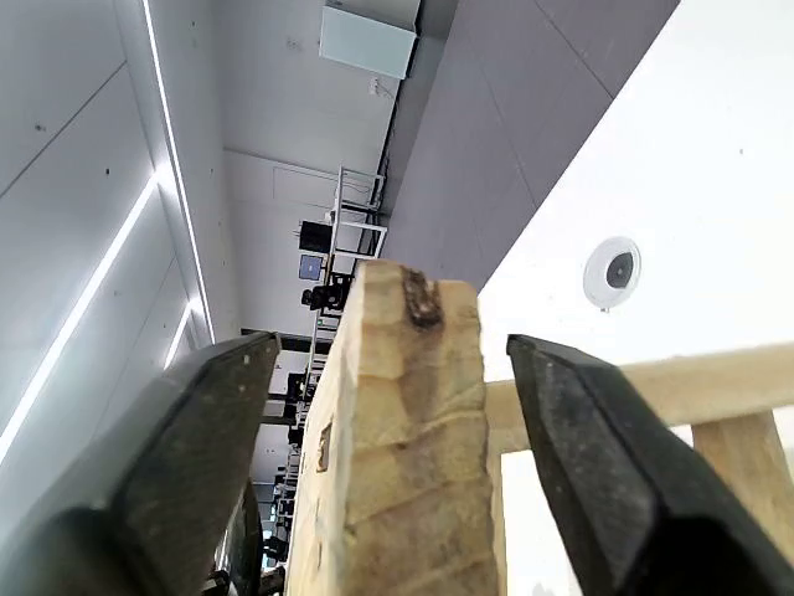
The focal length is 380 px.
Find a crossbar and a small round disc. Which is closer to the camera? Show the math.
Crossbar: pixel (695, 379), depth: about 11.2 cm
Small round disc: pixel (612, 271), depth: about 30.0 cm
Compare the depths: 11.2 < 30.0
Closer: crossbar
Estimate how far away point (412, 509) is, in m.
0.060
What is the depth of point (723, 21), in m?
0.236
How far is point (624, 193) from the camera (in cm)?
30.1
